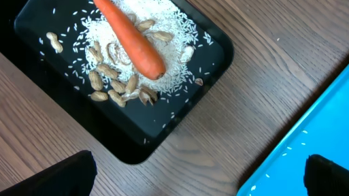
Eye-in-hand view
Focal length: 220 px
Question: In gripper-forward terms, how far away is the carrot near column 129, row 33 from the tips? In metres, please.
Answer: 0.173 metres

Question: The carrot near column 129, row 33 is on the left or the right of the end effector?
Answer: left

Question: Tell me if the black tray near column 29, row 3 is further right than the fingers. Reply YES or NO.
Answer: NO

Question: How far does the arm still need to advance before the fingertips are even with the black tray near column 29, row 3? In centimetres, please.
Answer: 23.1 centimetres

